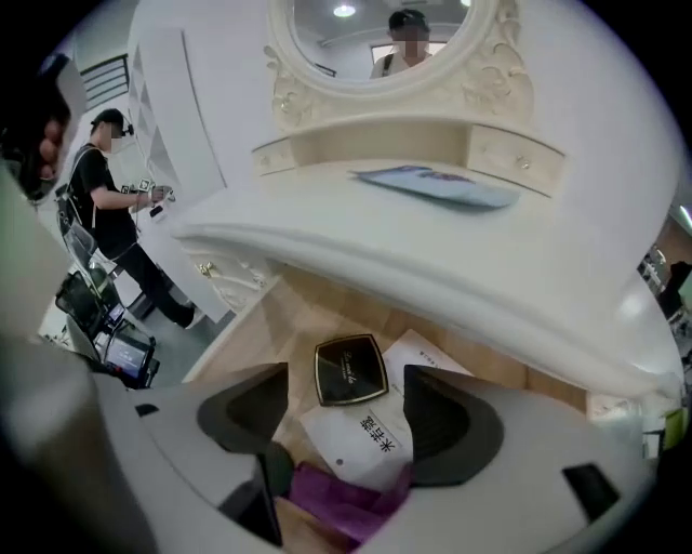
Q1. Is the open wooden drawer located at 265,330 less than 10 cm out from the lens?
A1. no

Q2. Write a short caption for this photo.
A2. A gripper reaches toward the open drawer of an ornate dressing table.

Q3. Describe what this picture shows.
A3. A wide-angle view looks down past a gripper's jaws into an open drawer of a cream dressing table with an ornate mirror, while a person in dark clothes stands off to the left.

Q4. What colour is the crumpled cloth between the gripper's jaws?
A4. Purple

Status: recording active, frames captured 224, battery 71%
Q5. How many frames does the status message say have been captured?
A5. The status message says 224 frames have been captured.

